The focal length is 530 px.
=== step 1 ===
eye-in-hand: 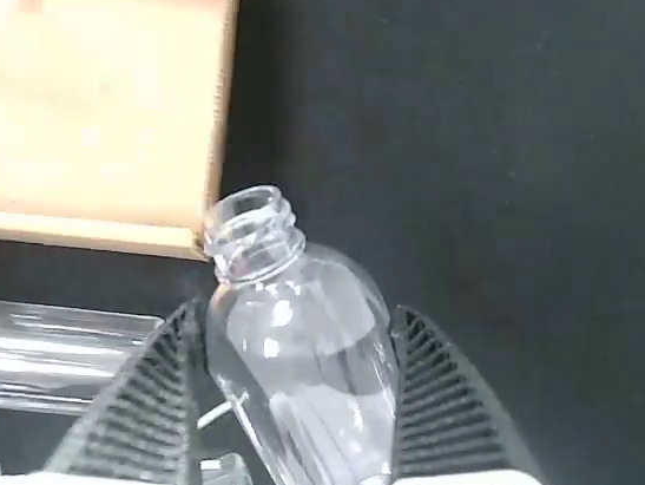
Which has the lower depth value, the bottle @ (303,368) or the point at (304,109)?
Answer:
The bottle @ (303,368)
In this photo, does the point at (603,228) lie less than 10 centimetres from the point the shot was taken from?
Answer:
No
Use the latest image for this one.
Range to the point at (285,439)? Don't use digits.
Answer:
Twelve centimetres
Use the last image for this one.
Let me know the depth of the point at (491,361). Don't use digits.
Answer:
Twenty-five centimetres
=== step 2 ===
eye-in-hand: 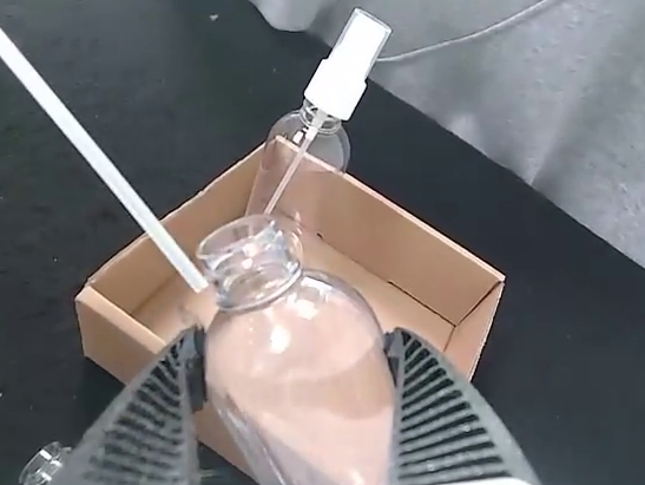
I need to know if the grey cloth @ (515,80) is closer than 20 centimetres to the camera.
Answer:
No
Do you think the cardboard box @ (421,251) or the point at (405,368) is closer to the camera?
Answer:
The point at (405,368)
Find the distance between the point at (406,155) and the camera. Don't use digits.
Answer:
Forty centimetres
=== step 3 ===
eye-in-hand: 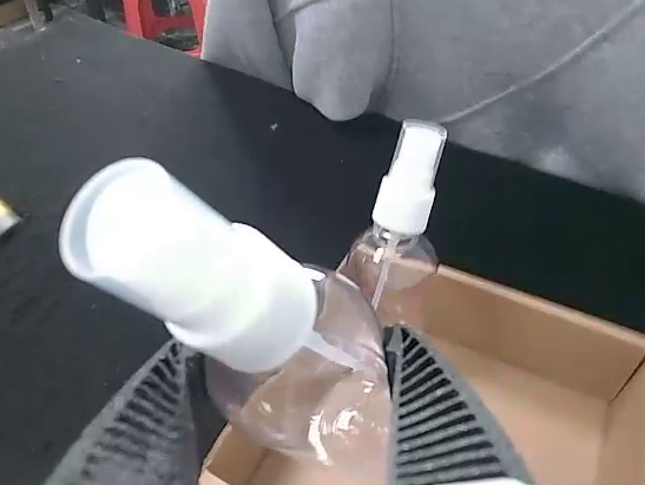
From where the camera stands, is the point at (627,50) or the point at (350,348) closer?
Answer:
The point at (350,348)
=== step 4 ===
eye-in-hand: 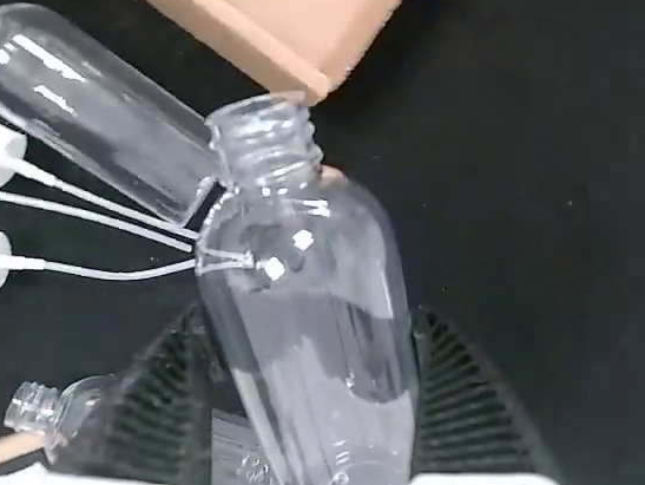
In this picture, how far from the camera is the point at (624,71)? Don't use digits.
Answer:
Twenty-seven centimetres
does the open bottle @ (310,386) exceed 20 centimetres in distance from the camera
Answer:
No
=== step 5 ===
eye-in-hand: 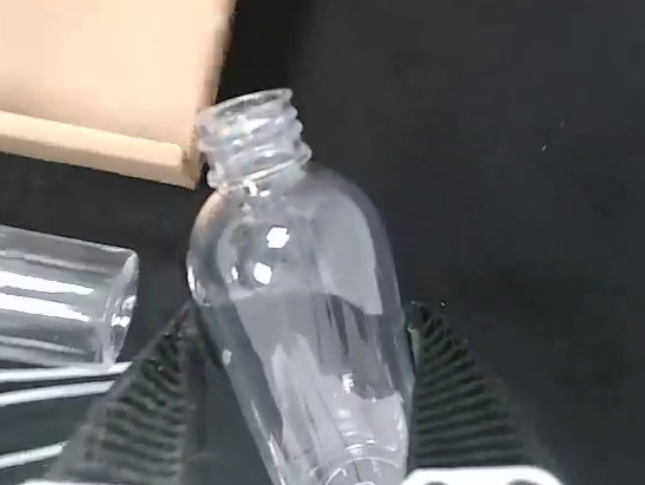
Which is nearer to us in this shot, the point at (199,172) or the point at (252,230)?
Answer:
The point at (252,230)
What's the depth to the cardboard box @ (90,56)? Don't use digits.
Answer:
Twenty centimetres
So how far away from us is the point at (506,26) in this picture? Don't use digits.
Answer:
Twenty-two centimetres
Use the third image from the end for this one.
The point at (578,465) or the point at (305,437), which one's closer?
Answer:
The point at (305,437)
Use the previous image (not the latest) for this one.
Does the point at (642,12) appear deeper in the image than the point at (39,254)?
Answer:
Yes
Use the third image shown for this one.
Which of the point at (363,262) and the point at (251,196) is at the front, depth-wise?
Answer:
The point at (363,262)
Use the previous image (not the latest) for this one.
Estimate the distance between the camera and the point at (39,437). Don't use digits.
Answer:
Twenty-three centimetres
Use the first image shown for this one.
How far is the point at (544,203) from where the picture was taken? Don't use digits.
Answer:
Twenty-six centimetres
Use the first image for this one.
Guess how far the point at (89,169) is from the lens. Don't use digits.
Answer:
Twenty-five centimetres
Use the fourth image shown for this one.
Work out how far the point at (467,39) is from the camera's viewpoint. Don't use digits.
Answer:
Twenty-five centimetres
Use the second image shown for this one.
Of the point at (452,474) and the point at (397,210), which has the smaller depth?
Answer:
The point at (452,474)
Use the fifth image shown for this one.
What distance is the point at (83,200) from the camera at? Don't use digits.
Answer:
Twenty centimetres
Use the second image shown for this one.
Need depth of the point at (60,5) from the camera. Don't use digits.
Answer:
Thirty-nine centimetres
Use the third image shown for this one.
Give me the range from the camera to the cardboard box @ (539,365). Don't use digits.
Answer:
Twenty-eight centimetres
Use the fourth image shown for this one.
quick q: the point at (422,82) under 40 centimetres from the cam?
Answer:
Yes
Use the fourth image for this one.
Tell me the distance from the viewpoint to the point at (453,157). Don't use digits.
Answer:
Twenty-five centimetres
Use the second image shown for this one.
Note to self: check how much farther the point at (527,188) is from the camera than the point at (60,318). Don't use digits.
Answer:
Eighteen centimetres
